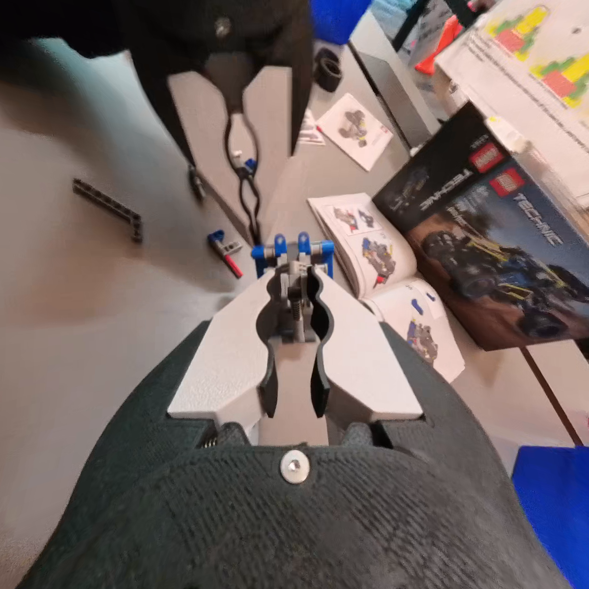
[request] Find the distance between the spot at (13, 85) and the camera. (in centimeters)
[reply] 20.6
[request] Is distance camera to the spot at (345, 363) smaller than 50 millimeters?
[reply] no
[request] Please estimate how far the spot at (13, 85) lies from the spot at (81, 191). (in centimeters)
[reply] 11.5
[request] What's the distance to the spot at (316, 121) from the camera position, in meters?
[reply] 0.364
